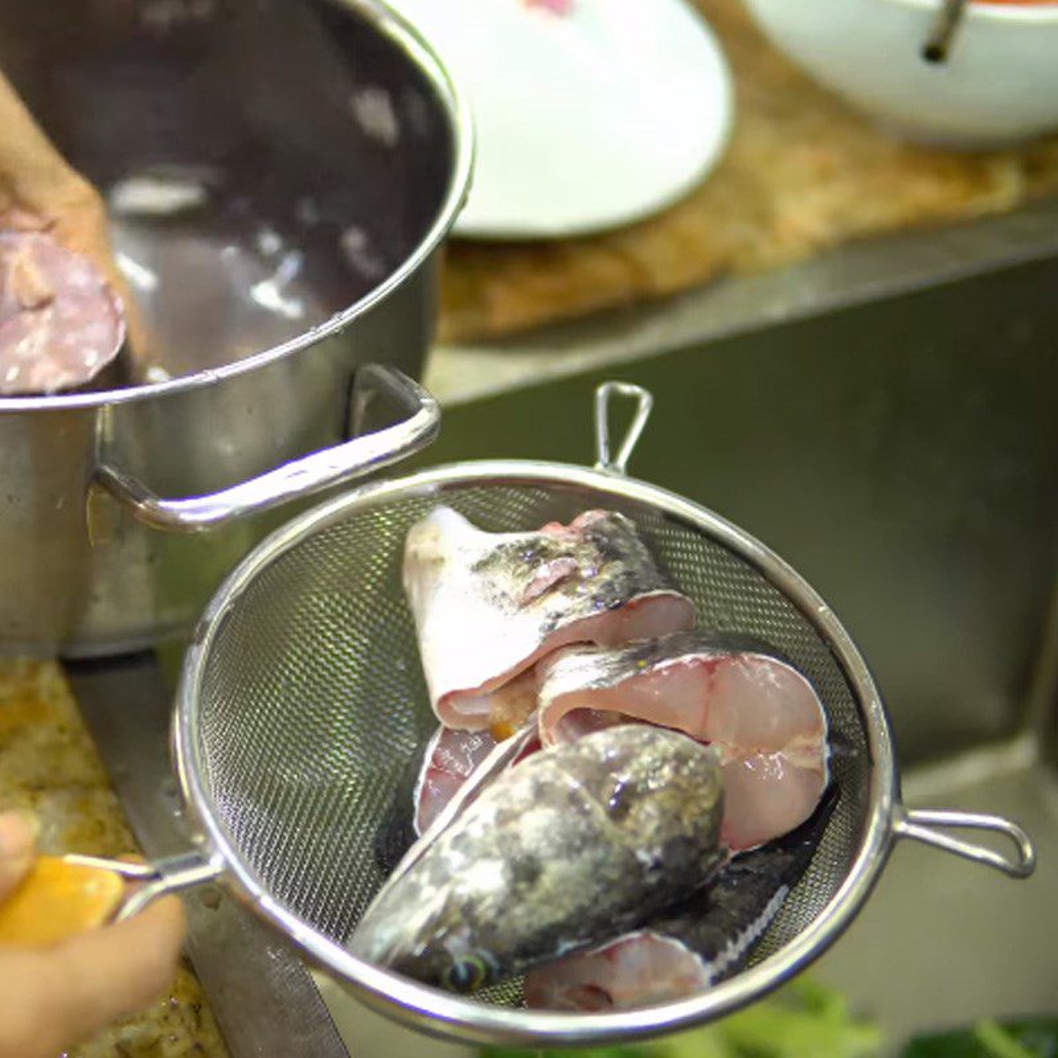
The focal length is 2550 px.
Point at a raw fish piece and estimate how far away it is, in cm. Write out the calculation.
Position in the image: (553, 860)
Opposite edges: (365, 958), (717, 770)
Size in the image = √((717 − 365)² + (958 − 770)²) = 399 px
Real size ≈ 11.1 cm
Distance from the camera = focal length × real size ÷ size in the image = 2550 × 11.1 ÷ 399 = 70.9 cm
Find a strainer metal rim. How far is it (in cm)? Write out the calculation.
Position in the image: (533, 1021)
Opposite edges: (173, 714), (893, 836)
Size in the image = √((893 − 173)² + (836 − 714)²) = 730 px
Real size ≈ 20.9 cm
Distance from the camera = focal length × real size ÷ size in the image = 2550 × 20.9 ÷ 730 = 73.0 cm
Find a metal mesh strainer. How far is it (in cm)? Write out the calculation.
Position in the image: (366, 708)
Opposite edges: (181, 708), (1021, 833)
Size in the image = √((1021 − 181)² + (833 − 708)²) = 849 px
Real size ≈ 27.1 cm
Distance from the camera = focal length × real size ÷ size in the image = 2550 × 27.1 ÷ 849 = 81.4 cm
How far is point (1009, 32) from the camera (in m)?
1.025
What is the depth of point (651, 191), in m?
1.071
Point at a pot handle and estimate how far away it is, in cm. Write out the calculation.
Position in the image: (294, 470)
Opposite edges: (138, 517), (439, 411)
Size in the image = √((439 − 138)² + (517 − 411)²) = 319 px
Real size ≈ 9.5 cm
Distance from the camera = focal length × real size ÷ size in the image = 2550 × 9.5 ÷ 319 = 75.9 cm
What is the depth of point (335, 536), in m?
0.836
